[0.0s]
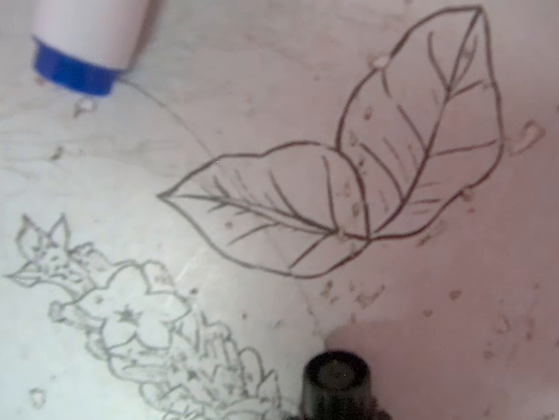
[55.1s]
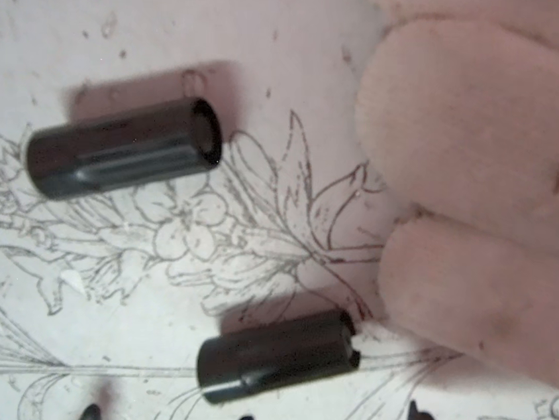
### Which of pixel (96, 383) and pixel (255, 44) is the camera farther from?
pixel (96, 383)

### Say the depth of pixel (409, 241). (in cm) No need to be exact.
9

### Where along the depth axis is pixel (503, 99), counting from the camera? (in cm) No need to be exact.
7

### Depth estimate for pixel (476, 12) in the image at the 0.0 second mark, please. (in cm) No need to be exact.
7

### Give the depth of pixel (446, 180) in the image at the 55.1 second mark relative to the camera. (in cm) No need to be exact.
8

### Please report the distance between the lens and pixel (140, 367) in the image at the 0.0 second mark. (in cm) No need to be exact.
10

